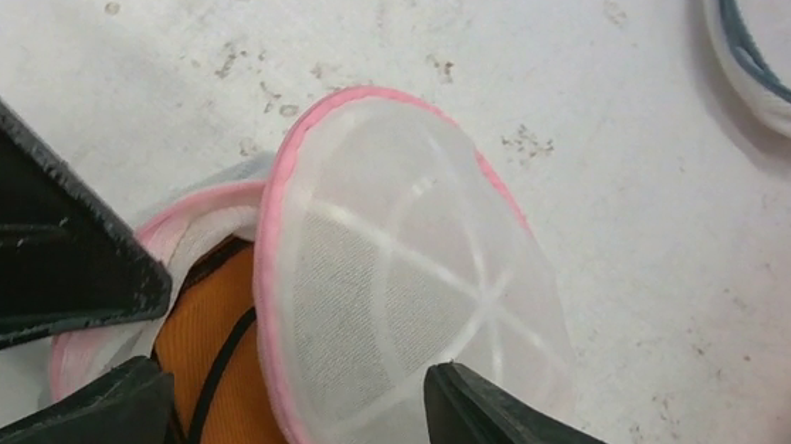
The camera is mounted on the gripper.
Q: Do I correct left or right to get aligned with the bag located at 357,267?
(A) left (B) right
A: (B) right
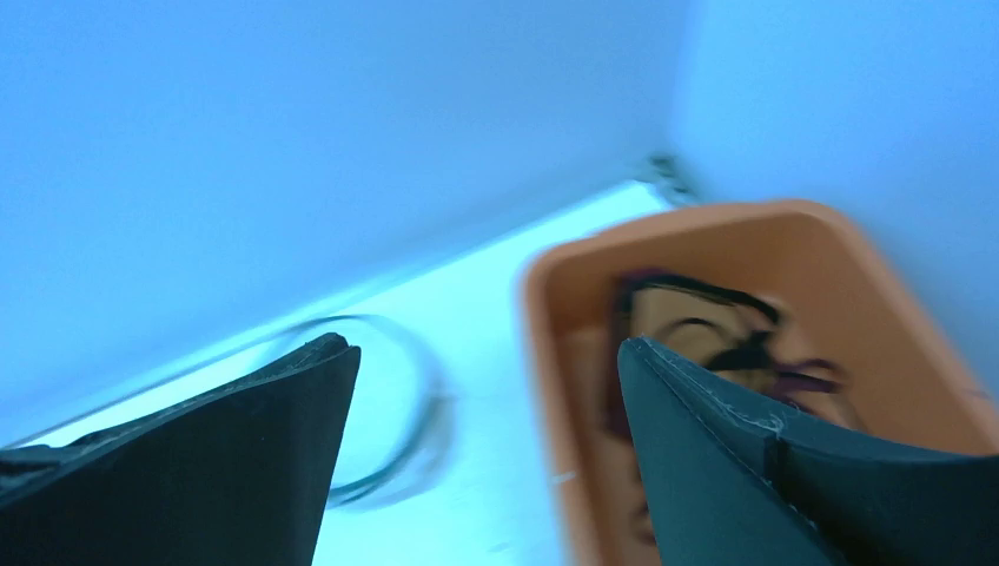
Q: Do I correct left or right to get aligned with the orange bin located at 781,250?
(A) left (B) right
A: (B) right
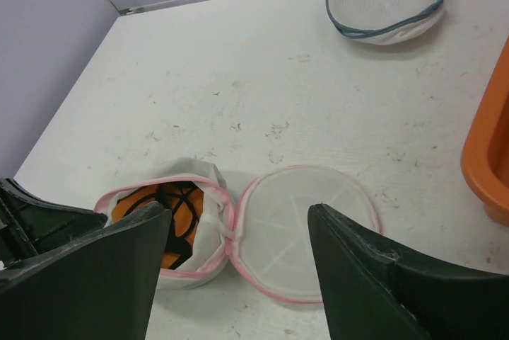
Q: Do I correct left or right to get aligned with the orange bin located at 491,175?
(A) left (B) right
A: (B) right
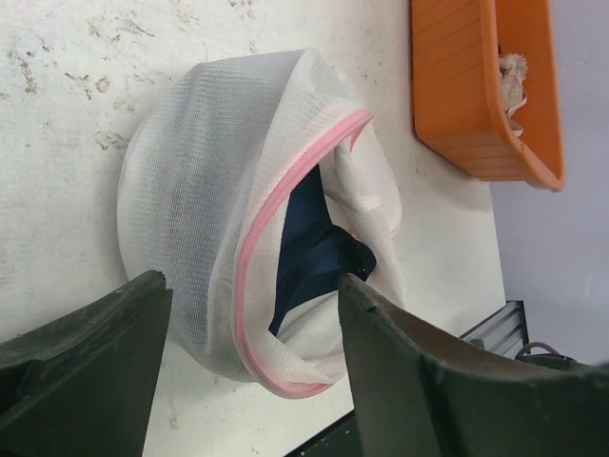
Q: Do I correct left or right to get aligned with the bag located at 198,189?
(A) right (B) left
A: (B) left
